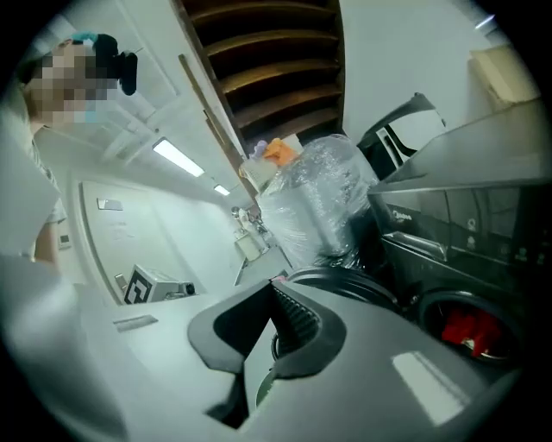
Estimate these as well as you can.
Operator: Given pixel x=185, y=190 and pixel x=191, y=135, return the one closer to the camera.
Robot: pixel x=191, y=135
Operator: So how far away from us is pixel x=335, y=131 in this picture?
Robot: 1.30 m
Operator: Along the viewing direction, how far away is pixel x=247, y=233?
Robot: 3.52 m
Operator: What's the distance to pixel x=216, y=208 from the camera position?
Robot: 3.88 m
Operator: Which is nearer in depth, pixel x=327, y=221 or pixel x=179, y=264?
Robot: pixel x=327, y=221
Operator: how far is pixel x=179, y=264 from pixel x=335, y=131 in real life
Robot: 2.45 m
